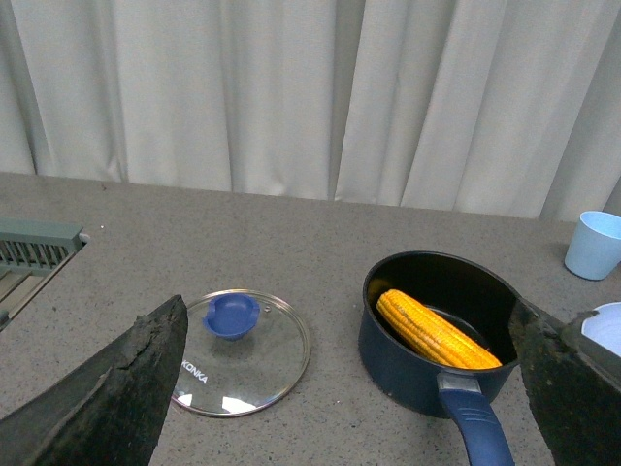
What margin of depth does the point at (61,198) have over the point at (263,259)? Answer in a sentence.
The depth gap between the point at (263,259) and the farther point at (61,198) is 0.110 meters.
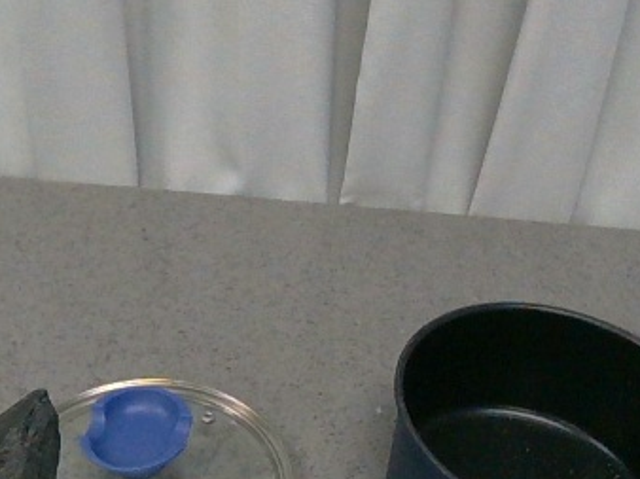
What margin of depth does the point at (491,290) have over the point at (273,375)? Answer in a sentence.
The depth gap between the point at (273,375) and the farther point at (491,290) is 0.113 meters.
